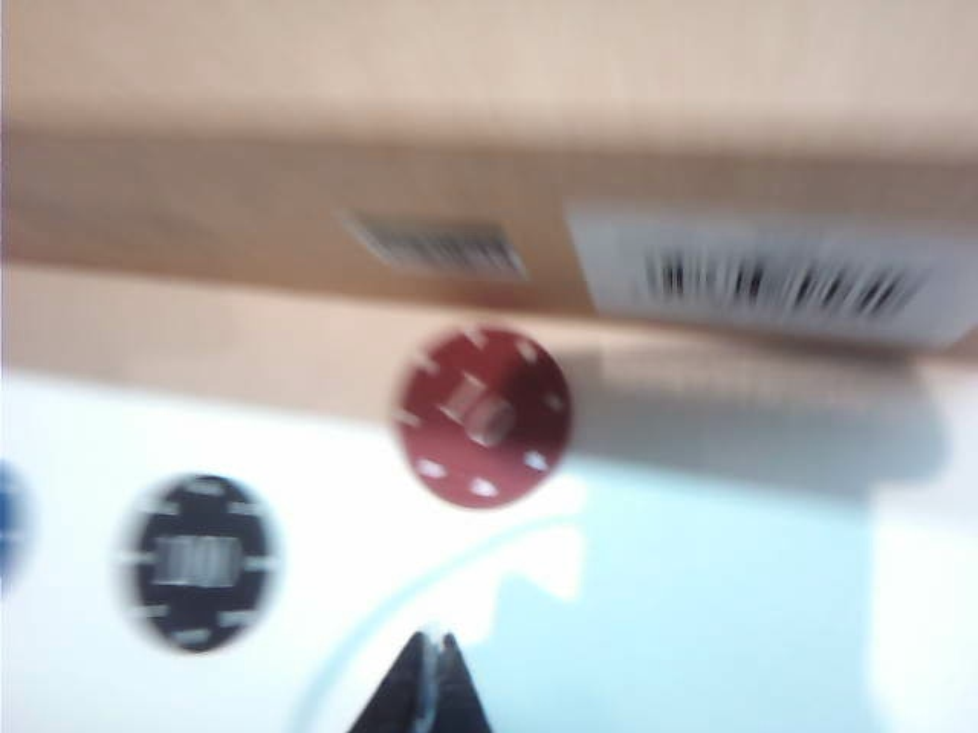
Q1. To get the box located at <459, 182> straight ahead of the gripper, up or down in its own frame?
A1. Up.

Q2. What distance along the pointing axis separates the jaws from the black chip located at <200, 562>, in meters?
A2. Around 0.045 m.

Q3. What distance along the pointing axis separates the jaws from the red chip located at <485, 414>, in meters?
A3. Around 0.055 m.

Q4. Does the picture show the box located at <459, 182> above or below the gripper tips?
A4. Above.

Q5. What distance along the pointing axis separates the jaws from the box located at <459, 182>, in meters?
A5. Around 0.028 m.

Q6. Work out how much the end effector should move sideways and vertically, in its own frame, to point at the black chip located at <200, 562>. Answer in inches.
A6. Left by 2.3 in and down by 1.4 in.

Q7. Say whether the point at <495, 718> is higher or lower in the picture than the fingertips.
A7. Lower.

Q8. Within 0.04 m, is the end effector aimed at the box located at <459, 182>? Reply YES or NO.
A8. NO.

